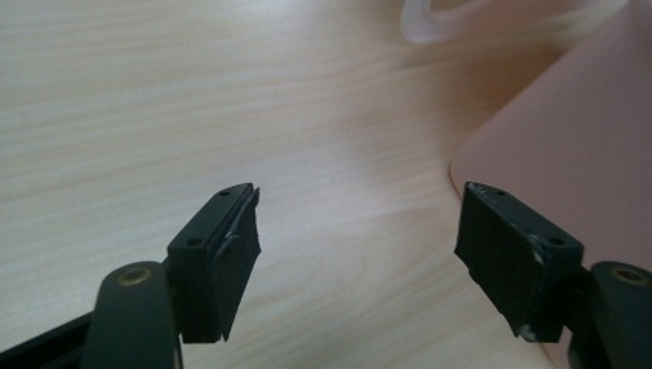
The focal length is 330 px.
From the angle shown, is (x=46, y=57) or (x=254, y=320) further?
(x=46, y=57)

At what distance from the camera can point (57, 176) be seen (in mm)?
166

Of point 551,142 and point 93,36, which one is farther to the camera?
point 93,36

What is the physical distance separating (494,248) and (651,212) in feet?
0.255

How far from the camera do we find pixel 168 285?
0.211 feet

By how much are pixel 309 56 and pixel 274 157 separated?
7.9 cm

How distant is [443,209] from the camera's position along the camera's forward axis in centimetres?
20.5

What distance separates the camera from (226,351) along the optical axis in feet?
0.512

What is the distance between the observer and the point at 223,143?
0.190m

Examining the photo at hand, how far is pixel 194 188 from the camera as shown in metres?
0.178

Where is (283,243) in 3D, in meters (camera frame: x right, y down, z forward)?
(-0.023, 0.031, 0.178)

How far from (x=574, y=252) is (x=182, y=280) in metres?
0.079

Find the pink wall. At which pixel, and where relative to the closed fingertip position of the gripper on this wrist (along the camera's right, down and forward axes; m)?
[571,176], offset (0.094, -0.011, 0.026)

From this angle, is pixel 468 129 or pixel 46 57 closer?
pixel 46 57

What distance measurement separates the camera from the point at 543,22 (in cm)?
28.9

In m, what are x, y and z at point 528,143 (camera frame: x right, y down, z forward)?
(0.095, -0.019, 0.157)

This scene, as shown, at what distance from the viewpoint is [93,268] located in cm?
15.5

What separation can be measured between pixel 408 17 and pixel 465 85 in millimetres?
67
